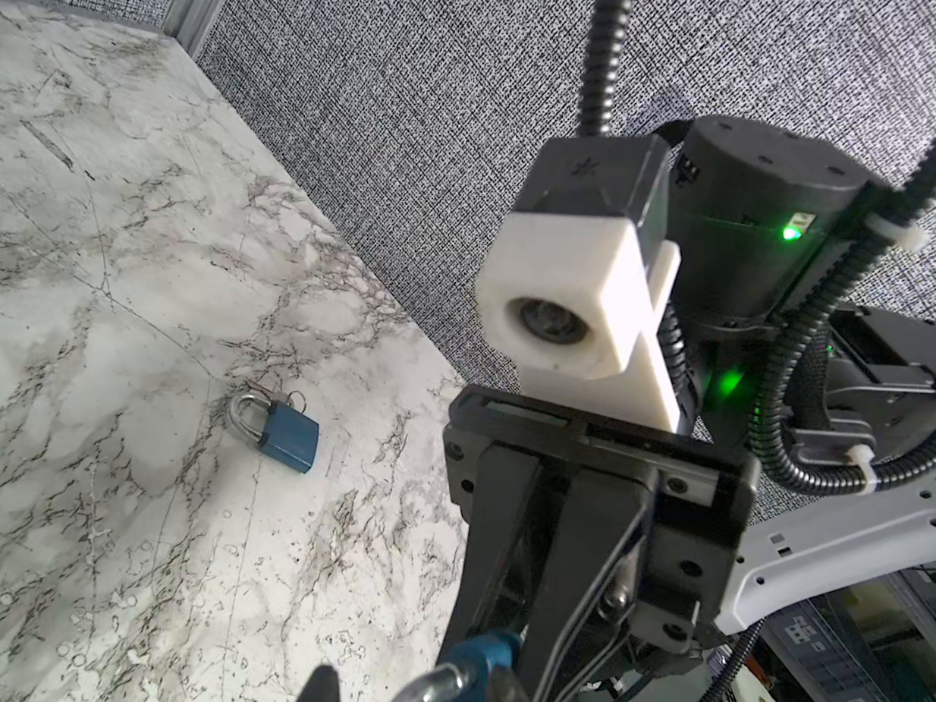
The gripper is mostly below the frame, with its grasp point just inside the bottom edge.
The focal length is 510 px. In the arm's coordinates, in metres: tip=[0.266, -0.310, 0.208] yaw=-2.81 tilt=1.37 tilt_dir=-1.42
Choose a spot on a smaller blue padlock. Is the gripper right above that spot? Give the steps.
Smaller blue padlock: at (284, 439)
Going straight down, the gripper lands at: (406, 699)
Offset right in the picture ≈ 0.044 m (measured parallel to the ground, though from here the point appears left of the landing spot)
Offset up in the picture ≈ 0.227 m
Picture right, in the arm's axes = (cos(yaw), sin(yaw)) = (cos(-2.81), sin(-2.81)) = (-0.946, -0.326)
Picture up, in the arm's axes = (-sin(yaw), cos(yaw)) = (0.326, -0.946)
Move = offset right × picture right + offset up × picture up = 0.044 × (-0.946, -0.326) + 0.227 × (0.326, -0.946) = (0.032, -0.229) m
New position = tip + move = (0.266, -0.310) + (0.032, -0.229) = (0.298, -0.539) m
Length of the move = √(0.032² + (-0.229)²) = 0.231 m
Lined up (within 0.02 m)? 0.231 ≥ 0.02, so no
